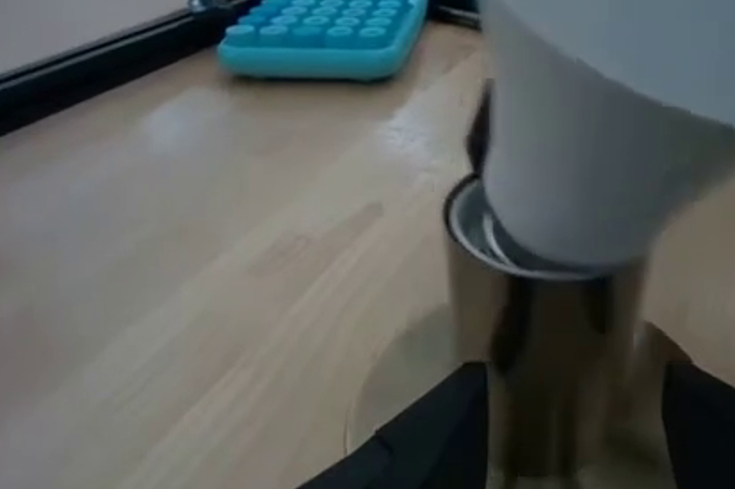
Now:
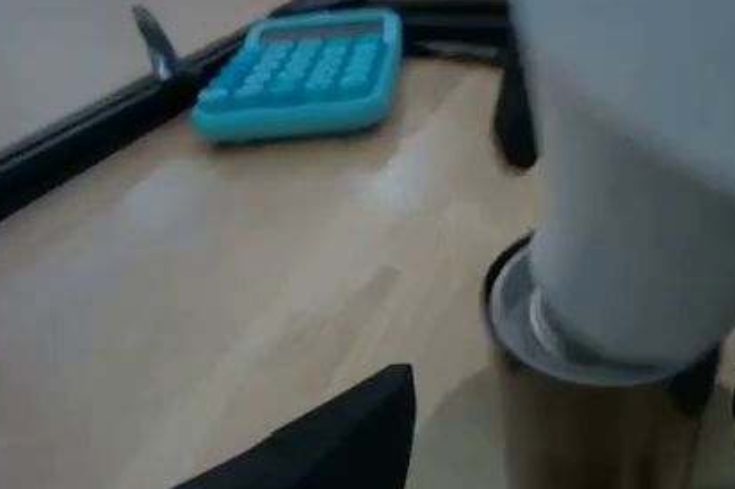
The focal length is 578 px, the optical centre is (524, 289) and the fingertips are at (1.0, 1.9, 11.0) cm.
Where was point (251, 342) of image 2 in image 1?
[239, 252]
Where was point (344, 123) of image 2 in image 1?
[358, 71]
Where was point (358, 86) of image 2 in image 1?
[376, 37]
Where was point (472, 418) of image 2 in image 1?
[425, 344]
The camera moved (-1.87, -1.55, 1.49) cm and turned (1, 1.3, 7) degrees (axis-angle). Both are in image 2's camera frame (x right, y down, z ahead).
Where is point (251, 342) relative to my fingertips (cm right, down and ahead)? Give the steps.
Match in image 1: (239, 252)
Lens distortion: small
Corrected for the turn = (239, 252) rotated by (-1, -1.3, -7) degrees = (221, 298)
Shift in y = 298 - 342 = -44 px
Pixels from centre = 298 - 289 = 9 px
Depth = (focal length * move down - pixels from centre * move ahead) / shift = (578 * (-1.55) - 9 * 1.49) / (-44) = (-895.9 - 13.41) / (-44) = -909.31 / (-44) = 20.7 cm
Right of the camera = (x - centre x) * depth / focal length = (251 - 524) * 20.7 / 578 = -9.8 cm
Down from the camera = (y - centre y) * depth / focal length = (342 - 289) * 20.7 / 578 = 1.9 cm
From the fingertips = (right, down, depth) - fingertips = (-9.8, 1.9, 20.7) - (1.0, 1.9, 11.0) = (-10.8, 0.0, 9.7) cm
Is that point where the fingertips would close? no
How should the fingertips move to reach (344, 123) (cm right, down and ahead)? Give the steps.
Match in image 1: (358, 71)
Lens distortion: small
Corrected for the turn = (358, 71) rotated by (-1, -1.3, -7) degrees = (320, 103)
Shift in x = 320 - 344 = -24 px
Pixels from centre = 320 - 524 = -204 px
Depth = (focal length * move right - pixels from centre * move ahead) / shift = (578 * (-1.87) - (-204) * 1.49) / (-24) = (-1080.86 - (-303.96)) / (-24) = -776.9 / (-24) = 32.4 cm
Right of the camera = (x - centre x) * depth / focal length = (344 - 524) * 32.4 / 578 = -10.1 cm
Down from the camera = (y - centre y) * depth / focal length = (123 - 289) * 32.4 / 578 = -9.3 cm
From the fingertips = (right, down, depth) - fingertips = (-10.1, -9.3, 32.4) - (1.0, 1.9, 11.0) = (-11.1, -11.2, 21.4) cm
Is that point where the fingertips would close? no
